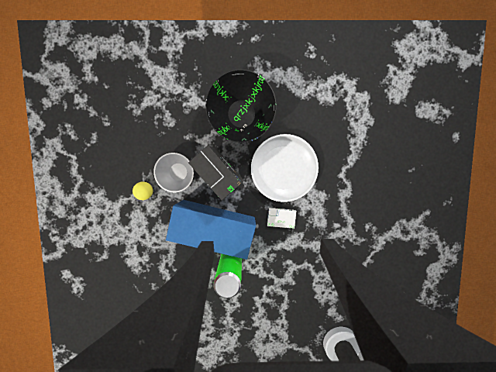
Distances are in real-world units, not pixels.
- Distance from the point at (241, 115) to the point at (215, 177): 19 centimetres
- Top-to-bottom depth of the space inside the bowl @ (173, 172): 3 centimetres
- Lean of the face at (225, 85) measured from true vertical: 27 deg
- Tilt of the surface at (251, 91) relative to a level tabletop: 51 deg
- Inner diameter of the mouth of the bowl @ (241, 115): 14 centimetres
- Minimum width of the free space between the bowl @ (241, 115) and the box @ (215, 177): 3 centimetres
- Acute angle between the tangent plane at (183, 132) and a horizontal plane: 0 deg
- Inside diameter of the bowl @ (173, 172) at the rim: 8 centimetres
